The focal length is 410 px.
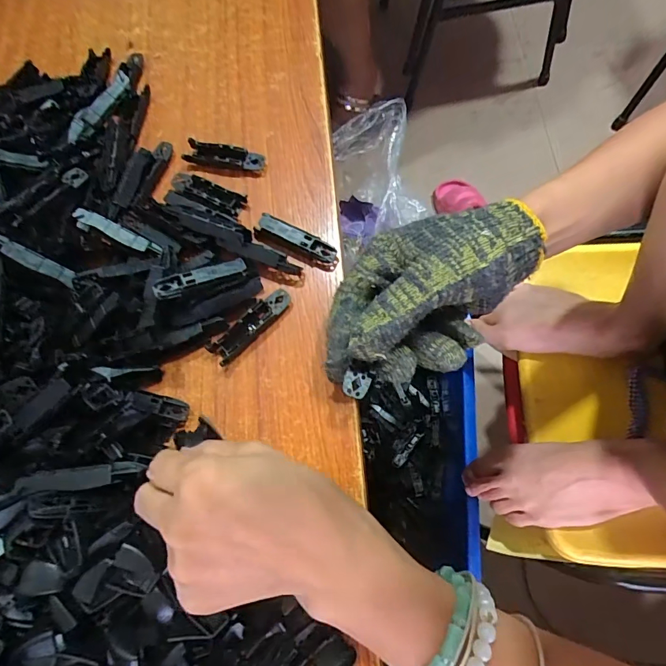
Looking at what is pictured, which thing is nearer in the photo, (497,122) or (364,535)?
(364,535)

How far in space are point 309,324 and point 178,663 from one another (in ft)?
0.655

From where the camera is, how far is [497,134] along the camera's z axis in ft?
3.324

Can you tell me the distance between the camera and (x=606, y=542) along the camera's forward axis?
0.384m

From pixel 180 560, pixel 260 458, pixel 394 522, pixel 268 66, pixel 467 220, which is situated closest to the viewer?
pixel 180 560

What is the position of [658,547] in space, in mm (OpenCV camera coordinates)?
(300, 198, 377)

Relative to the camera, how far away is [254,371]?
278 millimetres

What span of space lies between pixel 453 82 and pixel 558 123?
276 millimetres

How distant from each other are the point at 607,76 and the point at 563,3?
0.794 ft

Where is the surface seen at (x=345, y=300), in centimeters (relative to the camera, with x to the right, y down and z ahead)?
(0.7, -1.9, 24.6)

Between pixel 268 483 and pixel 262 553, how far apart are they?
0.095 ft

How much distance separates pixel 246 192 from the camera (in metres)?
0.317

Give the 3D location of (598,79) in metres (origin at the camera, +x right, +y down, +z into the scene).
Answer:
(0.659, -0.629, 1.017)

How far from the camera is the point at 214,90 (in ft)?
1.160

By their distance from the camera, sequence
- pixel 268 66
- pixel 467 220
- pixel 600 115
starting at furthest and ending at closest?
pixel 600 115
pixel 268 66
pixel 467 220

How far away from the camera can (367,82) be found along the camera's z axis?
3.056 feet

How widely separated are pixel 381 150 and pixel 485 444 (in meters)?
0.605

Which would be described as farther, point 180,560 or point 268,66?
point 268,66

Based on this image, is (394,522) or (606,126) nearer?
(394,522)

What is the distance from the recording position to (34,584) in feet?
0.698

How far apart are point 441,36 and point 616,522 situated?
3.216 feet

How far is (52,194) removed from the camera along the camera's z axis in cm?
29.6

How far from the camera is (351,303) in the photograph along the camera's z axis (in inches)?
9.72
